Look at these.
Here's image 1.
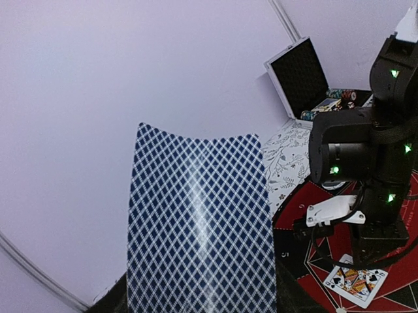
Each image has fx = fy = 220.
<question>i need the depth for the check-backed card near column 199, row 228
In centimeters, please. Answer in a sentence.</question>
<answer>From the viewpoint of this photo, the check-backed card near column 199, row 228 is 8.1 centimetres away.</answer>
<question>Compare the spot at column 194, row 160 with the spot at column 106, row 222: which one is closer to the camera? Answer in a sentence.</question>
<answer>In the depth comparison of the spot at column 194, row 160 and the spot at column 106, row 222, the closer one is the spot at column 194, row 160.</answer>
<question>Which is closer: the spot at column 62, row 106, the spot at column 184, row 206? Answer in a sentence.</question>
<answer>Between the spot at column 184, row 206 and the spot at column 62, row 106, the nearer to the camera turns out to be the spot at column 184, row 206.</answer>
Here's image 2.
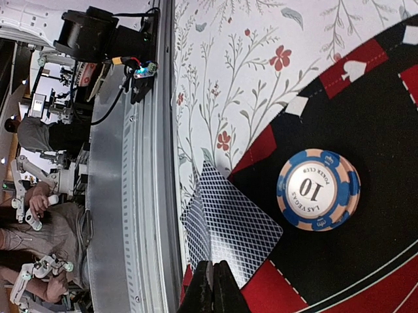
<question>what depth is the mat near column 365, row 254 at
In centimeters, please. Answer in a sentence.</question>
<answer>The depth at the mat near column 365, row 254 is 8.1 centimetres.</answer>
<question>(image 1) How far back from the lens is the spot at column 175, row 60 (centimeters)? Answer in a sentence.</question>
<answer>Looking through the camera, the spot at column 175, row 60 is about 58.3 centimetres away.</answer>
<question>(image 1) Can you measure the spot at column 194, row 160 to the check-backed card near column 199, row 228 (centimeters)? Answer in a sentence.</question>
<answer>The real-world distance between the spot at column 194, row 160 and the check-backed card near column 199, row 228 is approximately 3.2 centimetres.</answer>
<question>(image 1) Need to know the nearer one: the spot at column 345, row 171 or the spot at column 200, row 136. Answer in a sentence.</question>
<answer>Comparing the spot at column 345, row 171 with the spot at column 200, row 136, the nearer to the camera is the spot at column 345, row 171.</answer>
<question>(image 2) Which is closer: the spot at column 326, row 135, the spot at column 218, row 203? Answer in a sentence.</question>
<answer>Weighing the spot at column 326, row 135 against the spot at column 218, row 203 for camera distance, the nearer is the spot at column 326, row 135.</answer>
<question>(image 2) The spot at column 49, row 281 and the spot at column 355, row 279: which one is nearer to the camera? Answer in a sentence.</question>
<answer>Between the spot at column 49, row 281 and the spot at column 355, row 279, the one that comes first in depth is the spot at column 355, row 279.</answer>
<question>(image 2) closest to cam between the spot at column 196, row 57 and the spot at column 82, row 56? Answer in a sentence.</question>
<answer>Comparing the spot at column 196, row 57 and the spot at column 82, row 56, the smaller distance from the camera belongs to the spot at column 196, row 57.</answer>
